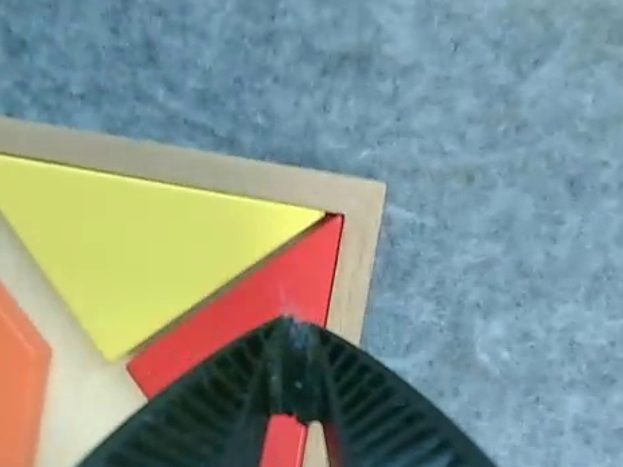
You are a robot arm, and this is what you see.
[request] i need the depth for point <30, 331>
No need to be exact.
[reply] 17 centimetres
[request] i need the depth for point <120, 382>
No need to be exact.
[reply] 17 centimetres
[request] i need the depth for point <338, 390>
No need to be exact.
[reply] 10 centimetres
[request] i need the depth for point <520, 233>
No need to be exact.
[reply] 18 centimetres
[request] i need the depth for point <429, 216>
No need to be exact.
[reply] 17 centimetres
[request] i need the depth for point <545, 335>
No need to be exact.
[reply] 18 centimetres
